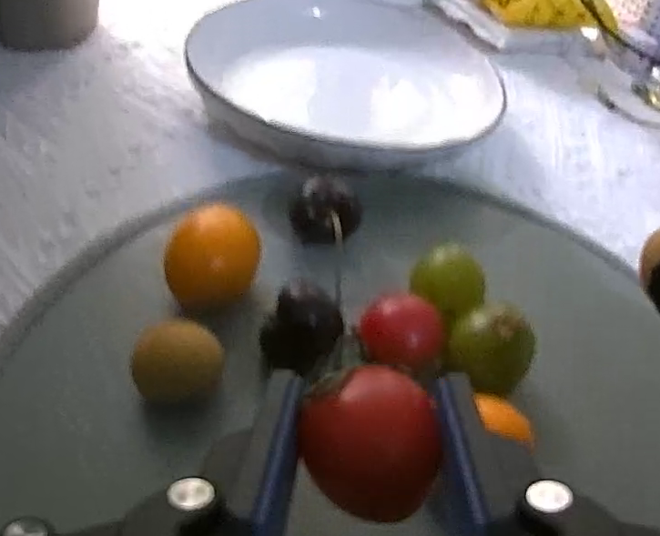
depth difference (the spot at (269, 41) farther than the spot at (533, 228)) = 66 millimetres.
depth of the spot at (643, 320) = 226 millimetres.
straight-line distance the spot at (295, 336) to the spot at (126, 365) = 57 millimetres.
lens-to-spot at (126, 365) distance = 172 millimetres.
